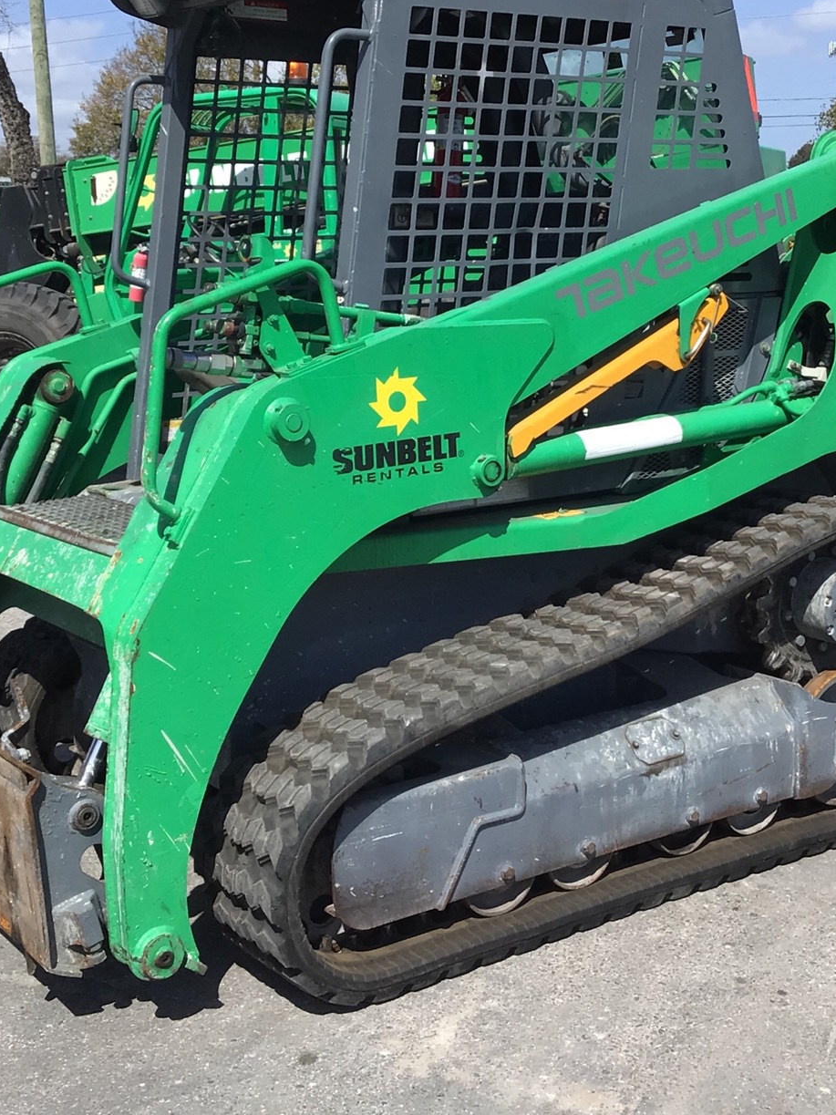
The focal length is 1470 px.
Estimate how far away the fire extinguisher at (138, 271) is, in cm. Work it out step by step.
Endpoints: (141, 244), (135, 302)
Physical span ≈ 31.1 cm
Apparent span = √((141 − 135)² + (302 − 244)²) = 58 px
Distance = focal length × physical span ÷ apparent span = 1470 × 31.1 ÷ 58 = 788.2 cm
